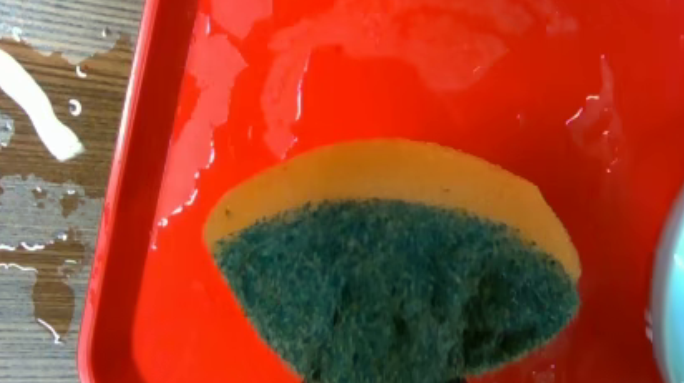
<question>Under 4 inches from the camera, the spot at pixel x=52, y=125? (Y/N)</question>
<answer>N.</answer>
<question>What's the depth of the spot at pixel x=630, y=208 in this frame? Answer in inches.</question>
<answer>8.7 inches.</answer>
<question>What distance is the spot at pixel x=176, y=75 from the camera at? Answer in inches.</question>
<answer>7.6 inches.</answer>
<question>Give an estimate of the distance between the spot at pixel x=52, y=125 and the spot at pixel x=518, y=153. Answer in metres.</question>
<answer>0.172 metres.</answer>
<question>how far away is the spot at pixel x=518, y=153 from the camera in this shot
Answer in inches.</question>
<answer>8.4 inches.</answer>
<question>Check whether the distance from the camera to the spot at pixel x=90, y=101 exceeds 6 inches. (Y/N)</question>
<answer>Y.</answer>
